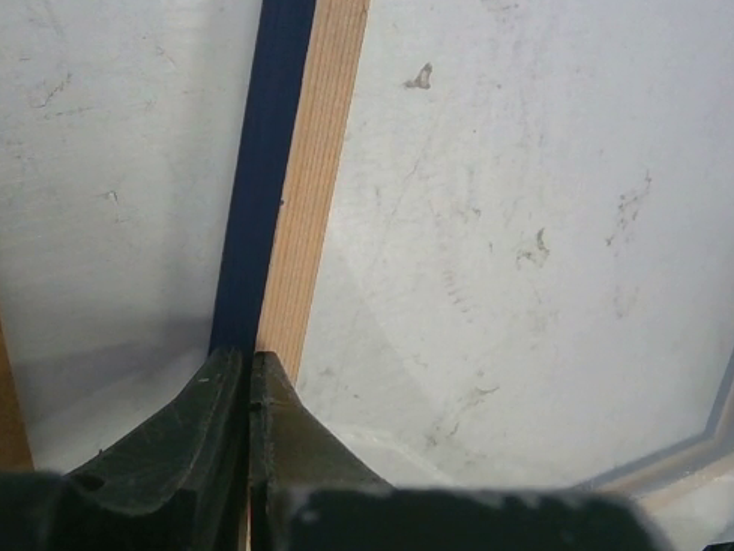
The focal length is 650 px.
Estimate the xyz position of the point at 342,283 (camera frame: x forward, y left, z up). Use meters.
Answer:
(0.187, 0.008, -0.002)

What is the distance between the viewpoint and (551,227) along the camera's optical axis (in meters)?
0.258

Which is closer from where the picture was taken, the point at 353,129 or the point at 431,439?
the point at 353,129

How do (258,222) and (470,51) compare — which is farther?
(470,51)

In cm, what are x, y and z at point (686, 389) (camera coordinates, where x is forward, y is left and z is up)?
(42.5, -19.2, -7.0)

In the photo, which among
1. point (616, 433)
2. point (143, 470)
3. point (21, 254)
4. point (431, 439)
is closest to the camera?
point (143, 470)

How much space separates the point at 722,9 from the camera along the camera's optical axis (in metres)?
0.303

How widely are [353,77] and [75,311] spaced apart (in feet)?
0.287

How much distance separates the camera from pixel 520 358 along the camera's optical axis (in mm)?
271

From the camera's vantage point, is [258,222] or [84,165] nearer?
[84,165]

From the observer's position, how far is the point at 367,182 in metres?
0.182

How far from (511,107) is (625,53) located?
6.9 cm

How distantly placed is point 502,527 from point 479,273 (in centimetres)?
20.4

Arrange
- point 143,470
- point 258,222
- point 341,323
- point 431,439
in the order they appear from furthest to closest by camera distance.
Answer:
point 431,439 → point 341,323 → point 258,222 → point 143,470

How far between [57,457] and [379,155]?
0.113 meters

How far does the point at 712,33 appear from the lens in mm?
304

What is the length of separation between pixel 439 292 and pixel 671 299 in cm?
19.7

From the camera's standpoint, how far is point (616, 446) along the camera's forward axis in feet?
1.225

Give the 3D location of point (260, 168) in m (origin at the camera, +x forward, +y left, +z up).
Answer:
(0.152, 0.026, 0.025)

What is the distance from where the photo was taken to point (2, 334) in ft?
0.388

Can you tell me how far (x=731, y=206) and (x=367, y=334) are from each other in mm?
274

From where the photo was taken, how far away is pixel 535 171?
239mm

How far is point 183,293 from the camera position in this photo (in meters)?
0.149
